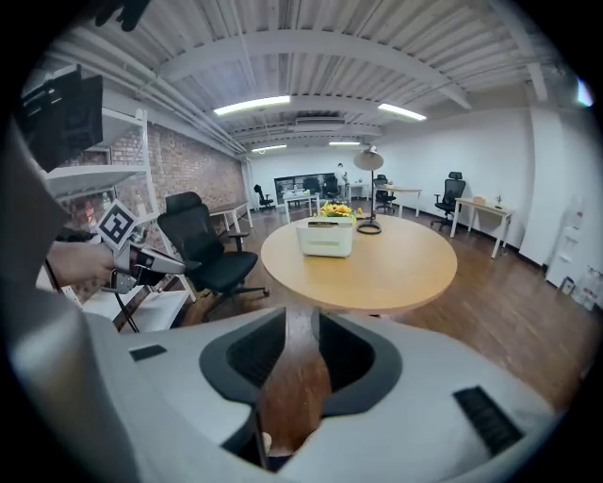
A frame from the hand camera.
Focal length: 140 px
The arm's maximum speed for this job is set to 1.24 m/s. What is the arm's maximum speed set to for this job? The arm's maximum speed is set to 1.24 m/s.
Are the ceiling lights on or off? They are on.
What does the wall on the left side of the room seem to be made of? Brick.
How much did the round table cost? The photo can't show that.
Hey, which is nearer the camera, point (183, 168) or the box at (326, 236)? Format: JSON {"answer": "box at (326, 236)"}
